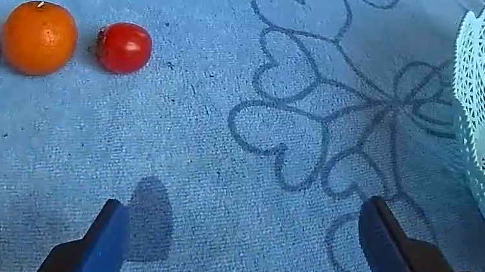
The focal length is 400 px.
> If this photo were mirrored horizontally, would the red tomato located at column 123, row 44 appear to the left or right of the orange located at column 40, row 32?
left
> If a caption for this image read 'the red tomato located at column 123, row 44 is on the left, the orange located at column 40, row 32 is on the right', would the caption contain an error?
yes
